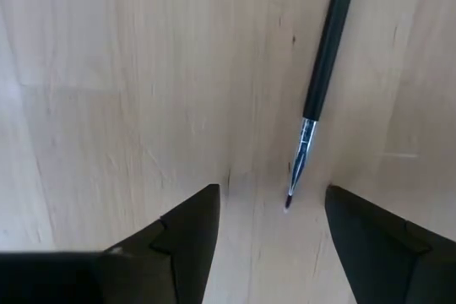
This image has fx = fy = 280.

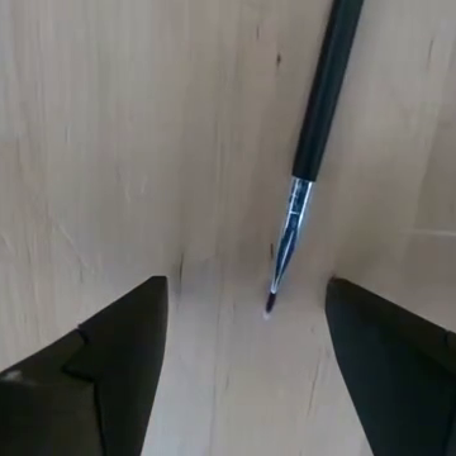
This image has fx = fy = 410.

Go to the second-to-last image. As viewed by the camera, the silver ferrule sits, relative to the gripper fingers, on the right.
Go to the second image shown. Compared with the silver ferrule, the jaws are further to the left in the image.
